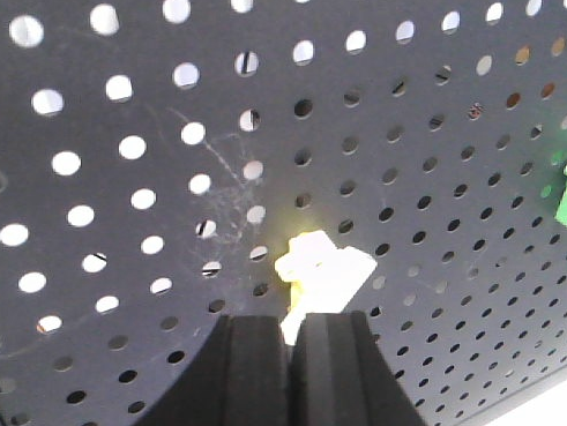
Of the two, point (475, 147) and point (46, 341), the one nearest the camera is point (46, 341).
Measured from the camera, point (343, 314) is 10 cm away.
Point (81, 260) sits 16 cm from the camera.
Taking depth into account, point (475, 147) and point (46, 341) are 16 cm apart.
Between point (125, 225) and point (304, 391), the one that comes first in depth is point (304, 391).
The depth of point (191, 95) is 15 cm.
